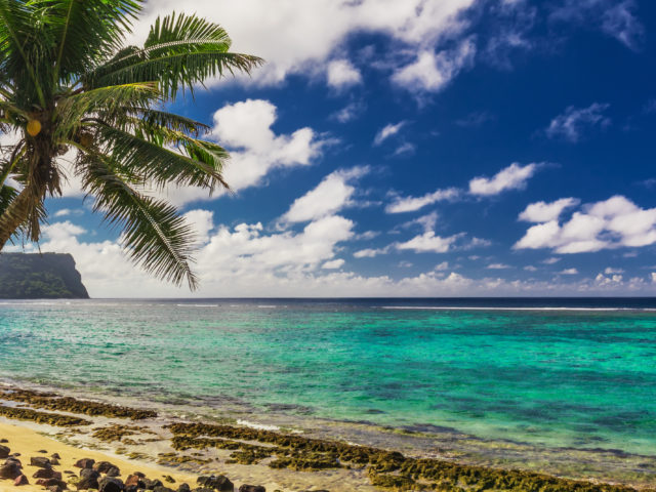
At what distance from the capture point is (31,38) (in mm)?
5676

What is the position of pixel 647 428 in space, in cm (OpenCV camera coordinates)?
(770, 460, 1664)

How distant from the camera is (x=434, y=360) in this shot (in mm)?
31129

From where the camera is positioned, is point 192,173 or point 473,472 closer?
point 192,173

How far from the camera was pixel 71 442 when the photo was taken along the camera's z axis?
467 inches

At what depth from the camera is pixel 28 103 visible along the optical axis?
5.70 meters

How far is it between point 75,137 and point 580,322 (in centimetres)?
6910

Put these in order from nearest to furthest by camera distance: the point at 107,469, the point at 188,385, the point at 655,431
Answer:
1. the point at 107,469
2. the point at 655,431
3. the point at 188,385

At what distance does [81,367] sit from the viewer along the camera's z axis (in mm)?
24652

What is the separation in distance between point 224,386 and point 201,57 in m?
15.8

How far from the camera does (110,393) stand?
1824cm

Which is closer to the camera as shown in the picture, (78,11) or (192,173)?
(78,11)

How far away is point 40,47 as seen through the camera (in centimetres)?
569

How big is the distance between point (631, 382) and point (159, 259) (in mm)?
22726

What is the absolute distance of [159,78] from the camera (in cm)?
628

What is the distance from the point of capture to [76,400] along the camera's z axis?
1647 centimetres

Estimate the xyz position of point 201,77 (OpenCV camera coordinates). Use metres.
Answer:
(-1.50, -1.94, 6.57)

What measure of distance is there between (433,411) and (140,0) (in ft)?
47.2

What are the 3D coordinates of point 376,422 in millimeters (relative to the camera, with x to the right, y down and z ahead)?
(1076, 4574, 15680)

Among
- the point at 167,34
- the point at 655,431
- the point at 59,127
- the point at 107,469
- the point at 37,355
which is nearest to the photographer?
the point at 59,127

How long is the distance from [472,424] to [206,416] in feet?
22.3

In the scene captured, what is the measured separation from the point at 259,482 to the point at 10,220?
6.53 metres

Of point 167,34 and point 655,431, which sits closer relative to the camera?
point 167,34
